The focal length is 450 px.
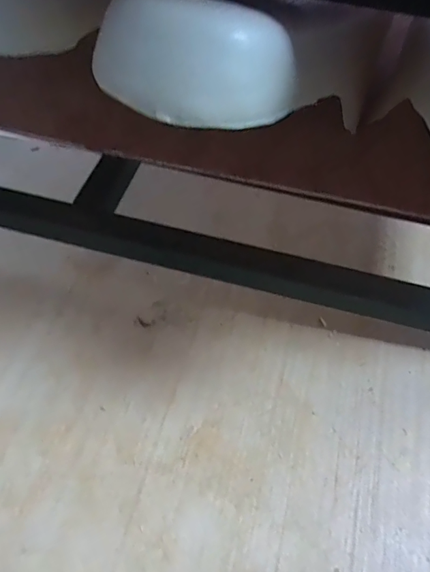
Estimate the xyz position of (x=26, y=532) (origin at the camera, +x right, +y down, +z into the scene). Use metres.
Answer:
(-0.206, 0.270, 0.496)

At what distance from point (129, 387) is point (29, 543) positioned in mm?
199

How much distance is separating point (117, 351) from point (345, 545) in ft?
1.184

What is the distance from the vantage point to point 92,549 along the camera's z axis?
1.590ft

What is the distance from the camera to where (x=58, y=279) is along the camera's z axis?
0.695 metres

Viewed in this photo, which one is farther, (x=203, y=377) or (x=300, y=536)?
(x=203, y=377)

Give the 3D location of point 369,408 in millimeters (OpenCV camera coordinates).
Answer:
(191, 151, 554)

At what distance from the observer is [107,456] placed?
0.542 meters

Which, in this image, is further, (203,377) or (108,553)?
(203,377)

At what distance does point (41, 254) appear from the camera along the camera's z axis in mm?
725

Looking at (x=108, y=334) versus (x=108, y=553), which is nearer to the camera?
(x=108, y=553)

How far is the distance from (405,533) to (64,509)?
1.228 ft

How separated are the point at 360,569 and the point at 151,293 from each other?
0.424 m

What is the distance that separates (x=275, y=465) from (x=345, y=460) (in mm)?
82

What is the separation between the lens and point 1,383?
1.988 feet

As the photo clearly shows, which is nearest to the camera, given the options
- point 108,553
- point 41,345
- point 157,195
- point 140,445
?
point 108,553

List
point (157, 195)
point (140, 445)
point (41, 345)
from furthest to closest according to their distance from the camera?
point (157, 195)
point (41, 345)
point (140, 445)

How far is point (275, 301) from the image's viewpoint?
0.652 m

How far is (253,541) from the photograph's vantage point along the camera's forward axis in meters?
0.483

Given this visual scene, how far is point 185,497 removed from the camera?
0.510 meters

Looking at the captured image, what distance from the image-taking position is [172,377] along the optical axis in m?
0.598

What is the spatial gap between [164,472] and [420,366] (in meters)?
0.346

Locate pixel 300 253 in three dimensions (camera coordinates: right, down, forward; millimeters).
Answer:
(138, -53, 729)
